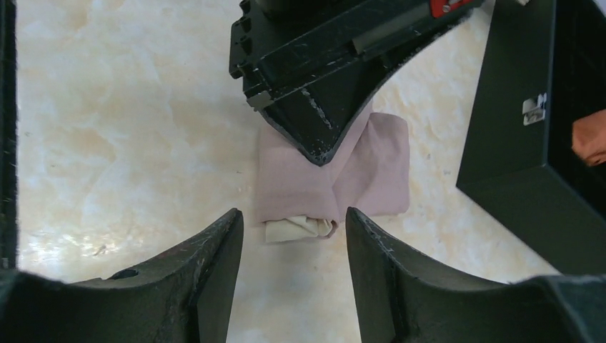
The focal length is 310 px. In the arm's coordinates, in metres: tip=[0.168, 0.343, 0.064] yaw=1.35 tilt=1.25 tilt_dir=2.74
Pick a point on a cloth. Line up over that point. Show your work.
Cloth: pixel (308, 193)
Spot straight below the gripper: (265, 227)
Error right in the image ≈ 0.021 m
Error up in the image ≈ 0.020 m
Image right, in the arm's axes = (cos(yaw), sin(yaw)) = (cos(1.35), sin(1.35)) = (0.219, 0.976)
Image up, in the arm's axes = (-sin(yaw), cos(yaw)) = (-0.976, 0.219)
Move = error right * image right + error up * image up = 0.021 * (0.219, 0.976) + 0.020 * (-0.976, 0.219) = (-0.015, 0.025) m
Goal = tip + move = (0.168, 0.343) + (-0.015, 0.025) = (0.153, 0.368) m
Length of the move = sqrt((-0.015)^2 + 0.025^2) = 0.029 m
Lined up before moving (within 0.02 m)? 0.029 >= 0.02, so no
